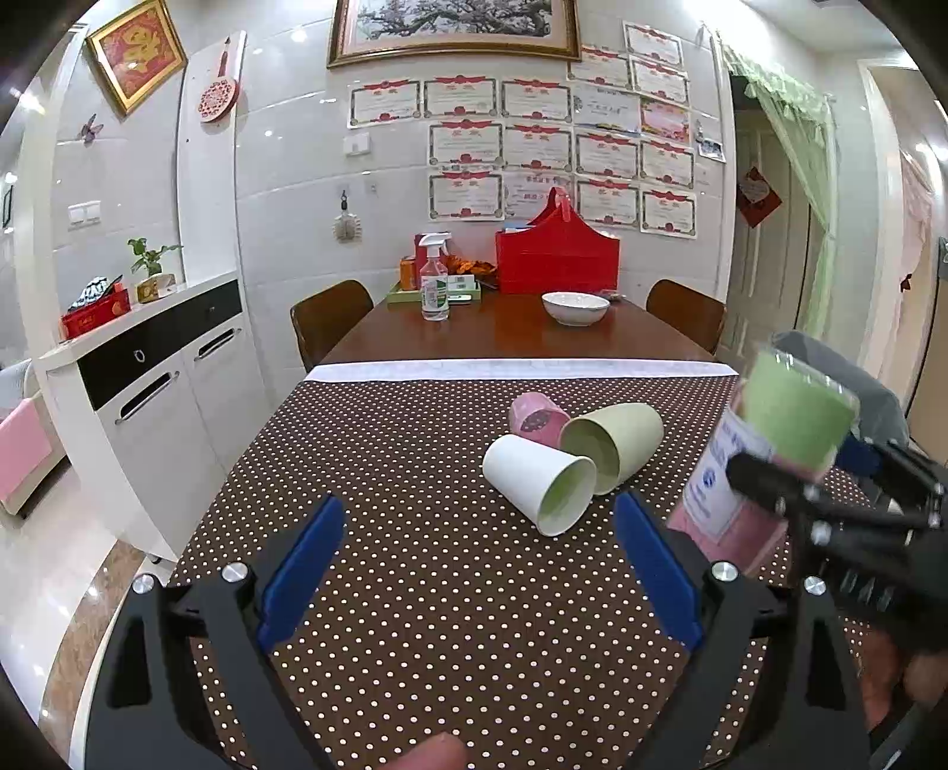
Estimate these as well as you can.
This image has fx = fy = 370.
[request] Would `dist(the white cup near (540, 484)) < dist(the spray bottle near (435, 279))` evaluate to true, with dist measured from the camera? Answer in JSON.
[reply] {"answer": "yes"}
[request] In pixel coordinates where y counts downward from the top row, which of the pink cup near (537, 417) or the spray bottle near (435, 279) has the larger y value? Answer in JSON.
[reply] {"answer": "the pink cup"}
